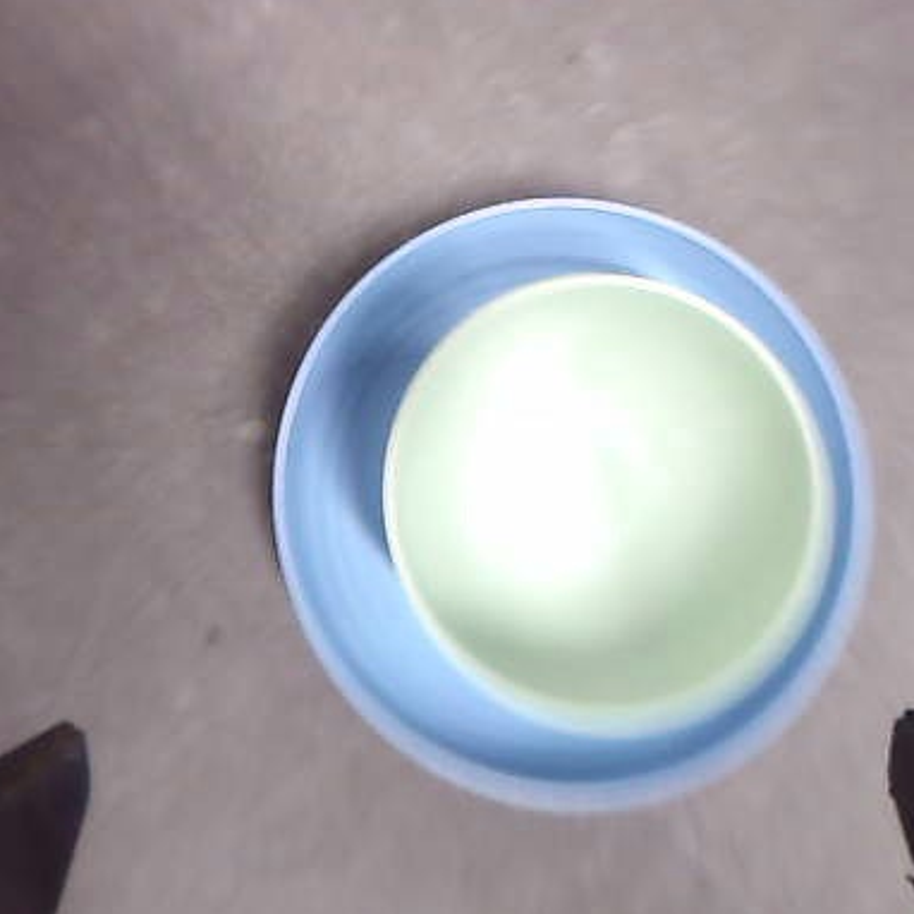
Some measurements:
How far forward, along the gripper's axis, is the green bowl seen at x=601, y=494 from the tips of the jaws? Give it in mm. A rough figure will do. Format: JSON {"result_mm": 246}
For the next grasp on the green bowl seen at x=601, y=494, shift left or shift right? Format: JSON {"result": "right"}
